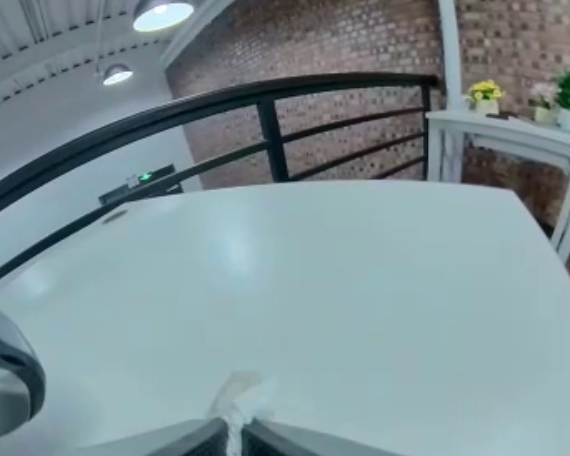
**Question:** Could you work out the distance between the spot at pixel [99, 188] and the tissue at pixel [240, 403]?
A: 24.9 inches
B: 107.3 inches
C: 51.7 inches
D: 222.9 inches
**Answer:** D

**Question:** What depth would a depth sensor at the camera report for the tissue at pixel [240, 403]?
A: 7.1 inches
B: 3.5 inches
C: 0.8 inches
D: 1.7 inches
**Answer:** B

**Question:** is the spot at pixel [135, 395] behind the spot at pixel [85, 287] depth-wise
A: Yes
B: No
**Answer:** B

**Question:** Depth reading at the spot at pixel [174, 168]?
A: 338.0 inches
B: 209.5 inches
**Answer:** B

